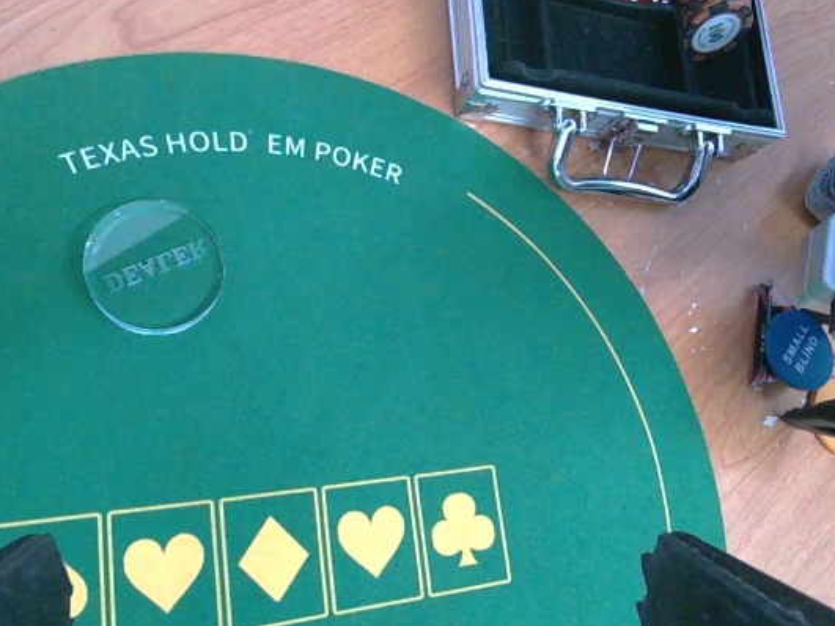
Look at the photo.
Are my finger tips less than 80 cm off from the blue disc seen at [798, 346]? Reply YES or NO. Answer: YES.
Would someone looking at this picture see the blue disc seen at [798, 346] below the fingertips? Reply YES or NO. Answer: NO.
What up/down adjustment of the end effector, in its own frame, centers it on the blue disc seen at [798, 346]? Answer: Down 7.6 cm.
